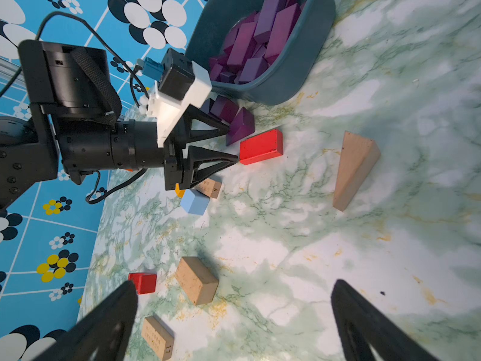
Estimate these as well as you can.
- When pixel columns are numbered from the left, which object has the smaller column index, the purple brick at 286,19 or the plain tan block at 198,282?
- The plain tan block
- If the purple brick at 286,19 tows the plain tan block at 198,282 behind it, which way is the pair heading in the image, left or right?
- Right
